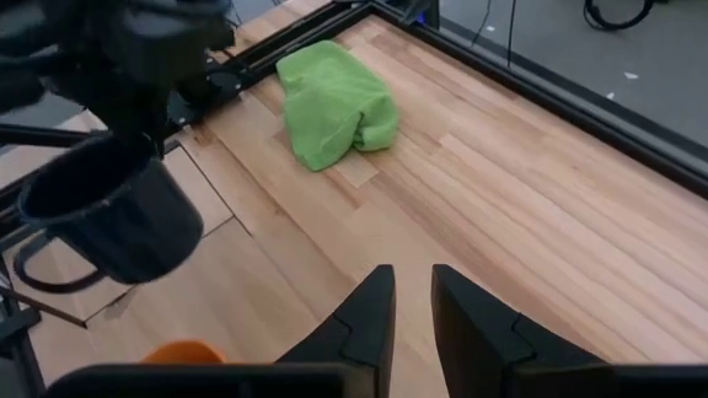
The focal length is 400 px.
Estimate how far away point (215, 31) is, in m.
0.27
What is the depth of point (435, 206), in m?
0.52
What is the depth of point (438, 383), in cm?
40.3
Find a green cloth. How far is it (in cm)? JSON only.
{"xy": [334, 105], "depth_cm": 59.1}
